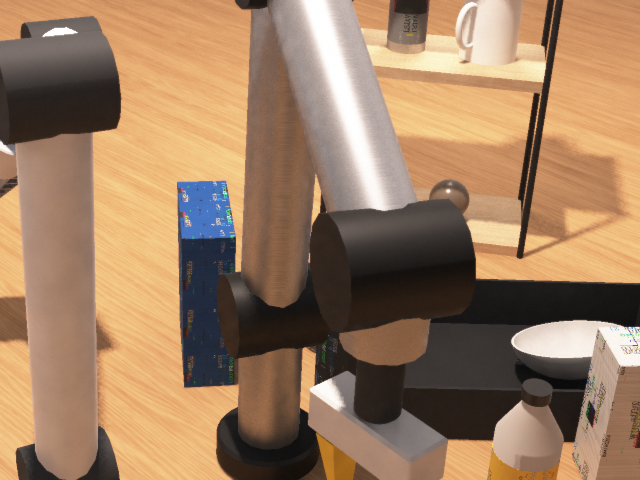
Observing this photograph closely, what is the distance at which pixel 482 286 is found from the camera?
1.49 metres

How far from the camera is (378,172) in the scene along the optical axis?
81.6 cm

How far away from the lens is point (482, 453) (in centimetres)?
127.3

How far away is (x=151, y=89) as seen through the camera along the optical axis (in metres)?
2.29

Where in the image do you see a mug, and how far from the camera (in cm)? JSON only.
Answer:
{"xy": [489, 31], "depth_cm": 159.7}

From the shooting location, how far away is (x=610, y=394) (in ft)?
3.77

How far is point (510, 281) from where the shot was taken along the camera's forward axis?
148.7cm

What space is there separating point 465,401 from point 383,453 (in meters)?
0.43

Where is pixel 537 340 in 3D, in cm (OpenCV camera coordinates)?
(29.6, 13.7, 144.9)

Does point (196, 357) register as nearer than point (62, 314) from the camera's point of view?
No

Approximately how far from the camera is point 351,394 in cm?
90.7

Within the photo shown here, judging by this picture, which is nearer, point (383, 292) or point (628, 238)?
point (383, 292)

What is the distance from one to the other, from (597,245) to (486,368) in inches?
17.16

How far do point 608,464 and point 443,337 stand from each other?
1.155 feet

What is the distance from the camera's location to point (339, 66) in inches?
33.66

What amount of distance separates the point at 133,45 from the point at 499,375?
146.5 centimetres

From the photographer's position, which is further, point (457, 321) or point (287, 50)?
point (457, 321)

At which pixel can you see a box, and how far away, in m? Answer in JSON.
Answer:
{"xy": [201, 277], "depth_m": 1.285}

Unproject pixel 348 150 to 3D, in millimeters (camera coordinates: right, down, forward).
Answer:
(22, -69, 825)
